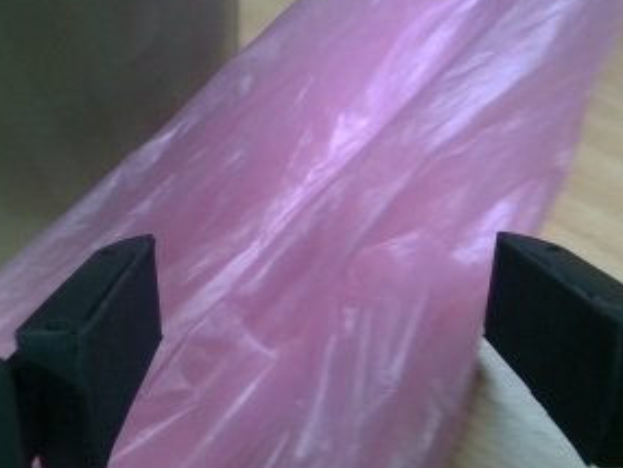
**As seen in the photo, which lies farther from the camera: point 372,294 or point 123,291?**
point 372,294

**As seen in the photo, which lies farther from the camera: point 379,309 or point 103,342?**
point 379,309

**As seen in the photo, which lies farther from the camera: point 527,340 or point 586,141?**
point 586,141

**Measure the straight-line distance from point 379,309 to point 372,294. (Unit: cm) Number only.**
0.3

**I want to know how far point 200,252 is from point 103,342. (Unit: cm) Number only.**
4.3

